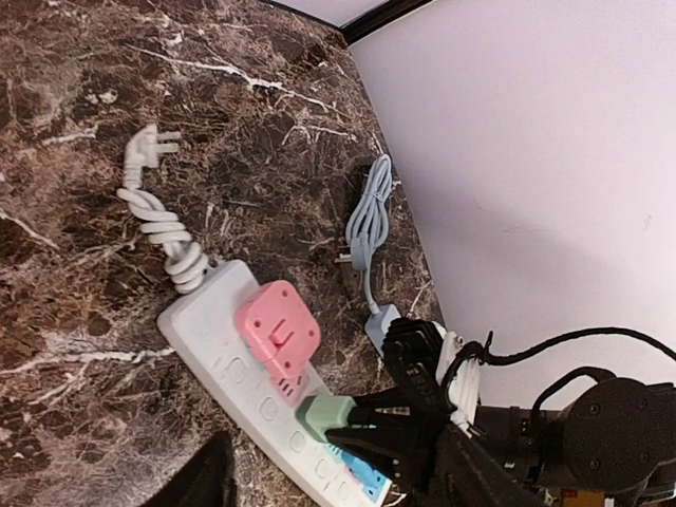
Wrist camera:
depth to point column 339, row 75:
51.9cm
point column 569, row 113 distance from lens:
47.1cm
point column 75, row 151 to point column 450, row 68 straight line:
58.9cm
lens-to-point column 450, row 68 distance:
56.0cm
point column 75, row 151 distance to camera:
20.4cm
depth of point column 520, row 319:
60.7cm
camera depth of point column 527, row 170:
53.8cm
